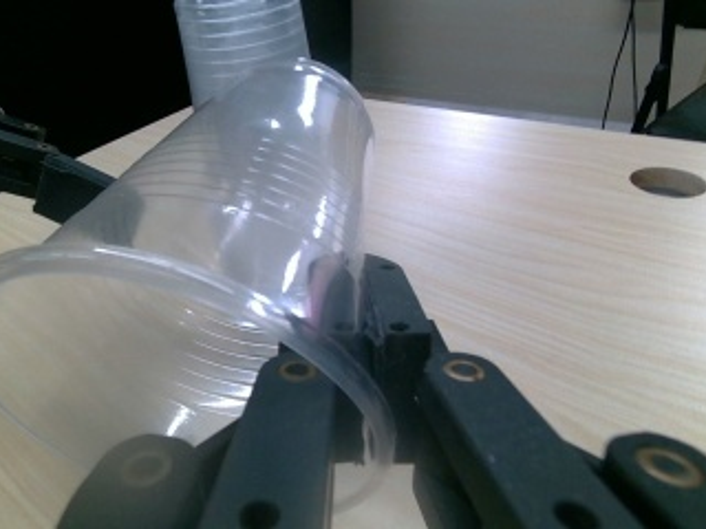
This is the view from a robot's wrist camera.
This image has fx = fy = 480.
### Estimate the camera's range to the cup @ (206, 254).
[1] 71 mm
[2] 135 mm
[1] 71 mm

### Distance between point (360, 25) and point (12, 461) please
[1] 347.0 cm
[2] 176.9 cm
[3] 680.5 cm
[2] 176.9 cm

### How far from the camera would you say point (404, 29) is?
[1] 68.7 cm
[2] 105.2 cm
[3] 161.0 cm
[3] 161.0 cm

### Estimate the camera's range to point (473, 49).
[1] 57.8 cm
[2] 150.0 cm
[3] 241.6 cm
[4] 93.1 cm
[2] 150.0 cm

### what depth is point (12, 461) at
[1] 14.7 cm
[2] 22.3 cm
[2] 22.3 cm

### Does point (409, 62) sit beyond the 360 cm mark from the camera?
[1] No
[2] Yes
[1] No

